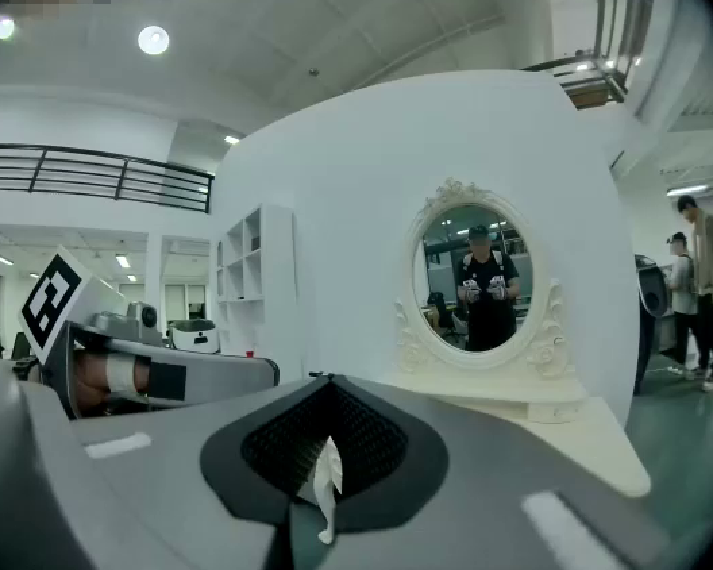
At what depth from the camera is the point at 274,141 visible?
5.160ft

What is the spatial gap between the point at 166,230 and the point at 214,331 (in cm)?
182.1

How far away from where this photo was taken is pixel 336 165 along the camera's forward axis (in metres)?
1.121

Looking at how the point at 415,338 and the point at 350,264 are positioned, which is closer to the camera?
the point at 415,338

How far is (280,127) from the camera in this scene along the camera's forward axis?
1538 millimetres

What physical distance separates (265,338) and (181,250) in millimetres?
3345

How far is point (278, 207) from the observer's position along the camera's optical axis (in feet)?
4.247

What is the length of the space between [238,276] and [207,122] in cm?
365.6

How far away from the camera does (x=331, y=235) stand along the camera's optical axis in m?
1.160

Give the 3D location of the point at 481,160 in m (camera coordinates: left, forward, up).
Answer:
(-0.489, 0.655, 0.470)

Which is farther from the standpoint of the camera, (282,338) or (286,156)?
(286,156)

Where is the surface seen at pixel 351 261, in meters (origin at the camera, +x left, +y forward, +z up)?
(0.024, 1.081, 0.126)

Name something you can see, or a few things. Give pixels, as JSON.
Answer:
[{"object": "mirror", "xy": [480, 288]}]

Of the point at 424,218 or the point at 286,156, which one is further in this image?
the point at 286,156

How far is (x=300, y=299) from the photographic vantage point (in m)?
1.322

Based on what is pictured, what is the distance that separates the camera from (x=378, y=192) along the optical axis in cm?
95.1

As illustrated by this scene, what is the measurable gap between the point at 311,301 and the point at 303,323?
16.7 cm

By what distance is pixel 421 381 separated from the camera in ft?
2.500
